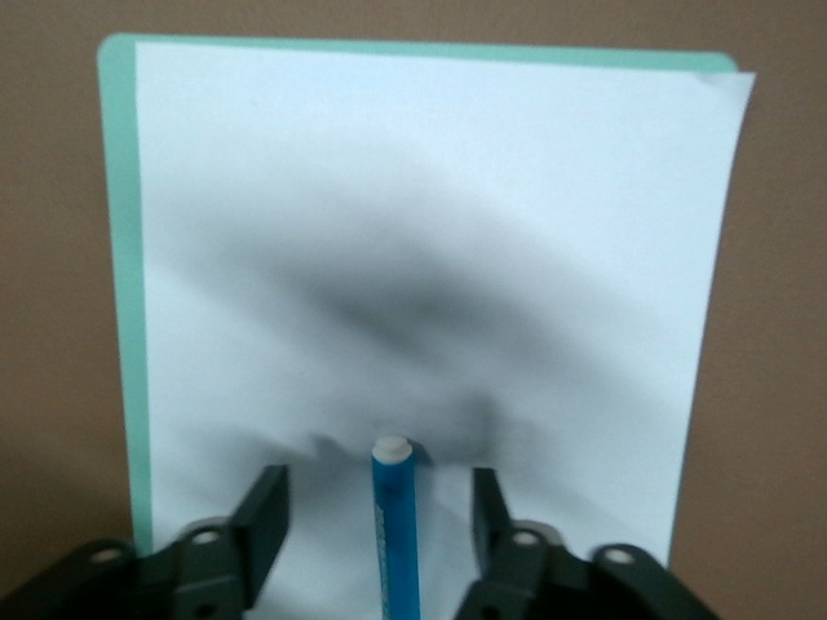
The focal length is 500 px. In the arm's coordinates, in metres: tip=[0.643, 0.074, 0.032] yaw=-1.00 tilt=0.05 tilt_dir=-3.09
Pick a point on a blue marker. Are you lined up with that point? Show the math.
Blue marker: at (394, 497)
Going straight down, the gripper lands at: (388, 463)
Error right in the picture: about 0.002 m
Error up in the picture: about -0.014 m
Picture right, in the arm's axes = (cos(yaw), sin(yaw)) = (cos(-1.00), sin(-1.00)) = (0.540, -0.841)
Picture up, in the arm's axes = (-sin(yaw), cos(yaw)) = (0.841, 0.540)
Move = error right * picture right + error up * picture up = 0.002 * (0.540, -0.841) + (-0.014) * (0.841, 0.540) = (-0.011, -0.009) m
Target = tip + move = (0.643, 0.074) + (-0.011, -0.009) = (0.632, 0.065) m
Length of the move = sqrt((-0.011)^2 + (-0.009)^2) = 0.014 m
Lined up (within 0.02 m)? 0.014 < 0.02, so yes
